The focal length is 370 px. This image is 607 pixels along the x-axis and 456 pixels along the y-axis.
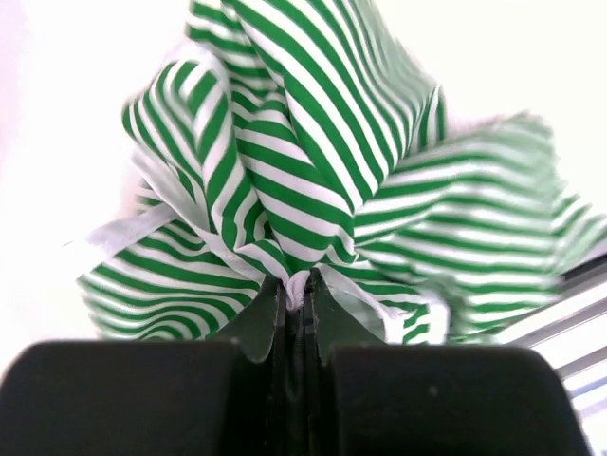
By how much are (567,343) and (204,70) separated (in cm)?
27.3

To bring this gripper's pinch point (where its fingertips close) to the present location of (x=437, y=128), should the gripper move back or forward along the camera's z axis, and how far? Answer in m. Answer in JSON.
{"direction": "forward", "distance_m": 0.048}

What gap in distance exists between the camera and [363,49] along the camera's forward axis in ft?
0.545

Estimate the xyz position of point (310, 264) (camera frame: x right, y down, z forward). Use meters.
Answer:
(0.002, 0.012, 0.133)

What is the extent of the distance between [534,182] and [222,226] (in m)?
0.166

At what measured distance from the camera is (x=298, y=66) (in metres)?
0.141

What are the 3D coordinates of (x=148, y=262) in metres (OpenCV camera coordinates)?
(-0.065, 0.013, 0.153)

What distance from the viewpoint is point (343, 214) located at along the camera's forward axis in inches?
5.48

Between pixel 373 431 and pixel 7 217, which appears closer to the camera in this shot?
pixel 373 431

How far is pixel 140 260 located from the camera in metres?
0.153

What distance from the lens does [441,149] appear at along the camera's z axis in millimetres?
176

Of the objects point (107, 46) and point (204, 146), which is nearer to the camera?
point (204, 146)

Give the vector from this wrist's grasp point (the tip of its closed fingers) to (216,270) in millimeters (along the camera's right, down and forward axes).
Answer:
(-35, -3, 5)

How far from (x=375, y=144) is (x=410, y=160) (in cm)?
2.7

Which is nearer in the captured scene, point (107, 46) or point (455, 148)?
point (455, 148)

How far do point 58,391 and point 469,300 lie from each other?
18.2 cm

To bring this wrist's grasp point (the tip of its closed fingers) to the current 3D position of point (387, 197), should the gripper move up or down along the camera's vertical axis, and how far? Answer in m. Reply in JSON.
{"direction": "up", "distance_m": 0.034}

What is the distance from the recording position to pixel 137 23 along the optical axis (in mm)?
227

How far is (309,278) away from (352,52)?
0.338 feet

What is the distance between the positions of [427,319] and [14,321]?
0.247 m

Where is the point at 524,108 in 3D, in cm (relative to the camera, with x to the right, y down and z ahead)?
(14.2, -7.9, 23.7)

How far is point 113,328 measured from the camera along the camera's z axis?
0.164m

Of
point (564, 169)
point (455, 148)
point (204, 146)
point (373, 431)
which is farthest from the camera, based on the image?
point (564, 169)

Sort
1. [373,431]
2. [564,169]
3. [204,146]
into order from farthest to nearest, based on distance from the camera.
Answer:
1. [564,169]
2. [204,146]
3. [373,431]

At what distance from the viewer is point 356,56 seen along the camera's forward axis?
0.160 metres

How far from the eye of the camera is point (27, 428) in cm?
3.0

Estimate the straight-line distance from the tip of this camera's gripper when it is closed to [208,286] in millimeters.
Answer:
40
